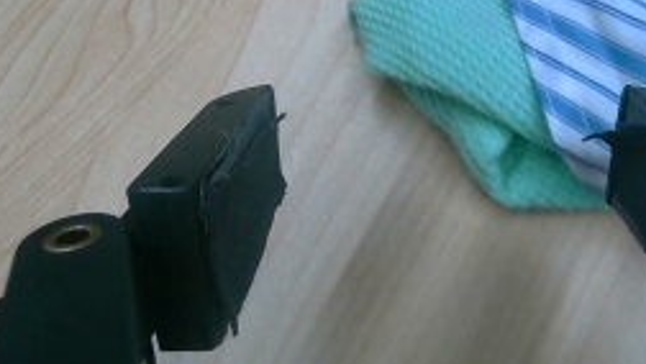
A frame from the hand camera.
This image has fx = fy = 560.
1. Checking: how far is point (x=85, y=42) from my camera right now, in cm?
17 cm
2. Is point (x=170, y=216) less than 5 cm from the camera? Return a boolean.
False
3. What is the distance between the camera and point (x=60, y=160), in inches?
6 in
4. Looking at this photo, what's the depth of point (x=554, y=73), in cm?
12 cm
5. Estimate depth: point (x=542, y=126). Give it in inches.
5 in
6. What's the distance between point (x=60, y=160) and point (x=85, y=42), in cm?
4 cm
